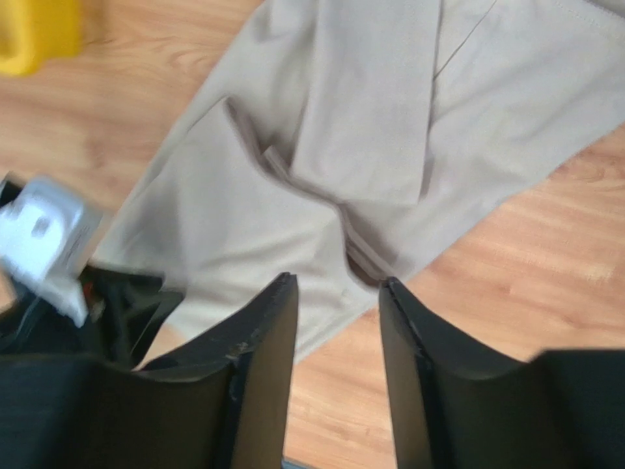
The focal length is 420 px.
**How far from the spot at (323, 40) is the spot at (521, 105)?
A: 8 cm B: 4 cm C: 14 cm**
C

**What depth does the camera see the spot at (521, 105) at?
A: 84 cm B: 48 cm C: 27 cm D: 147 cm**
C

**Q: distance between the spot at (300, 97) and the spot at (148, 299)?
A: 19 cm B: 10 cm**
A

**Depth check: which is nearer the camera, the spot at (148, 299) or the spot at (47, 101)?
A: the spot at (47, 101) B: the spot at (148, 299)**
B

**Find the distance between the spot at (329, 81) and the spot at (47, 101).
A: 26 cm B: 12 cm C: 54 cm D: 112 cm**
A

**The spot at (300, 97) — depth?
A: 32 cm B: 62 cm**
A

